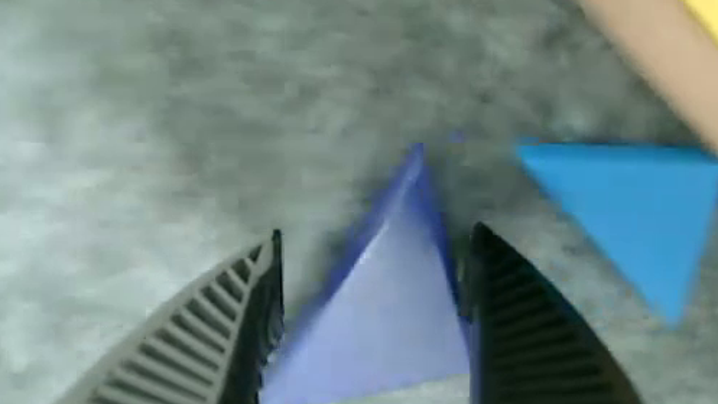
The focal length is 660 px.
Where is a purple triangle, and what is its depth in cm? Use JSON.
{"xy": [376, 326], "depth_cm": 12.2}
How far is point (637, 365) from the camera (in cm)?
13.0
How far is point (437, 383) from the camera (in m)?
0.131
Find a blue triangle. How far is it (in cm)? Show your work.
Pixel: (636, 202)
Edge pixels: (592, 240), (693, 148)
Apparent size = √((693 − 592)² + (240 − 148)²) = 137 px
True size ≈ 2.3 cm
Distance from the camera = focal length × true size ÷ apparent size = 660 × 2.3 ÷ 137 = 11.1 cm
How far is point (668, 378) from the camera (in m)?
0.131
